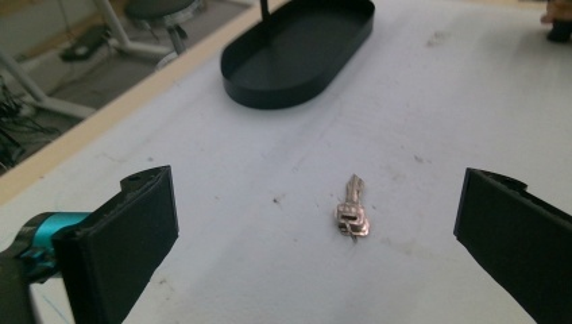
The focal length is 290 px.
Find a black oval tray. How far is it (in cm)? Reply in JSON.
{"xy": [282, 61], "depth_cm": 42.6}
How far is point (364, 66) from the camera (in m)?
0.40
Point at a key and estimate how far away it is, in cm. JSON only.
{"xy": [352, 220], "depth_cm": 24.5}
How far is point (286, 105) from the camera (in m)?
0.35
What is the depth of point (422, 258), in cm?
22.7
